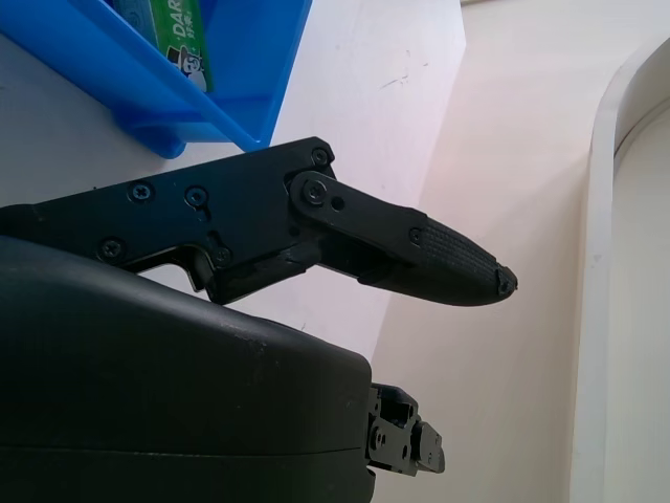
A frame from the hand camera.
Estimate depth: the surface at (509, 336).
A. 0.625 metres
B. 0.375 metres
A.
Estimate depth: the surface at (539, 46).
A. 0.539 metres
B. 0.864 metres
B.
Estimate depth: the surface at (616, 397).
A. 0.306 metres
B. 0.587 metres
B.
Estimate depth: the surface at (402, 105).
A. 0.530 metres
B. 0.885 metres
A.
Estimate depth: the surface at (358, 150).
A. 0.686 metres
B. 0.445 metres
B.
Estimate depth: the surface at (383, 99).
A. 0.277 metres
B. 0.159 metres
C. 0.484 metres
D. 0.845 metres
C.
